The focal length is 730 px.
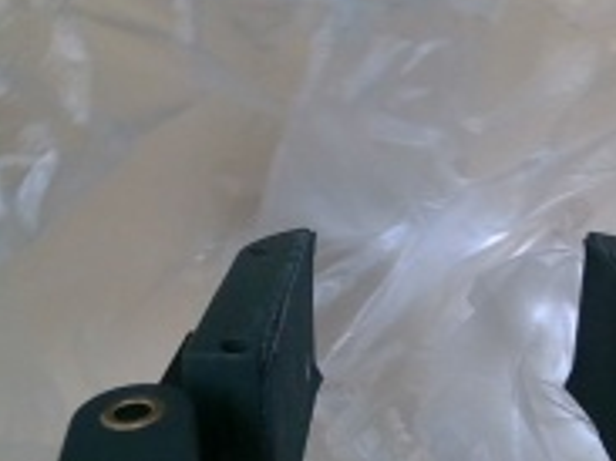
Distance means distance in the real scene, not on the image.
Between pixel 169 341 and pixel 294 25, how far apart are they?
0.146 m

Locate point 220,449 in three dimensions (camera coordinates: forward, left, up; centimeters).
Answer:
(7.5, 0.9, -2.2)

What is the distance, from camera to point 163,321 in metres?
0.254

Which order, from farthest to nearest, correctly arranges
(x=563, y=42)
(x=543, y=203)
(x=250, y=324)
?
(x=563, y=42) → (x=543, y=203) → (x=250, y=324)

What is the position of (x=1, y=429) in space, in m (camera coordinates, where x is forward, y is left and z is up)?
(0.244, 0.097, -0.064)

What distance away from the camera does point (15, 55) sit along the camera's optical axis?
32.4 centimetres

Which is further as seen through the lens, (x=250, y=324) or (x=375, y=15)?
(x=375, y=15)

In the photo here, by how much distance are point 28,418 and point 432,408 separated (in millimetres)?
130

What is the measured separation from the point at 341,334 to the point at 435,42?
5.24 inches

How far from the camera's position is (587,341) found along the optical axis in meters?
0.100

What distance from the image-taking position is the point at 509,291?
0.242 m

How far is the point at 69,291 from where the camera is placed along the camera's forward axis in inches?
10.46

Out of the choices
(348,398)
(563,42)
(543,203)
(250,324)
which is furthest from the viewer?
(563,42)

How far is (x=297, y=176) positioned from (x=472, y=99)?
0.248 ft

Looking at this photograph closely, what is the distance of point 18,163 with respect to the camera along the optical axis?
296 millimetres

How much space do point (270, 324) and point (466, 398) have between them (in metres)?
0.162

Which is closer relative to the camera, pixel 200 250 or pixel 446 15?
pixel 200 250

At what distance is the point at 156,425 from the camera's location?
68mm

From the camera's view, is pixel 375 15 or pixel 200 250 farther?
pixel 375 15

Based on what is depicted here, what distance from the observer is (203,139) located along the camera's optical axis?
29.1 cm

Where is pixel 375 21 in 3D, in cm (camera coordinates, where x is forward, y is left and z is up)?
(31.0, -2.9, 8.8)

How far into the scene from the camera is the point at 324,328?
0.245 meters

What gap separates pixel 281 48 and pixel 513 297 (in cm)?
14.4
